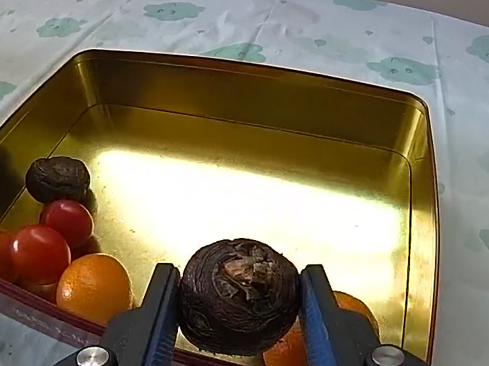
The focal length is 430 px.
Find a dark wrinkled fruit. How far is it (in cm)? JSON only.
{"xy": [238, 290], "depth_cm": 10.7}
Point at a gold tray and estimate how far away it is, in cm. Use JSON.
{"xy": [196, 152], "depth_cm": 27.6}
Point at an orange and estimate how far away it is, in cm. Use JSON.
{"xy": [95, 290], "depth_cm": 17.4}
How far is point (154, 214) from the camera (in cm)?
24.2
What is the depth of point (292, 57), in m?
0.360
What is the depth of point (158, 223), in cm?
23.7
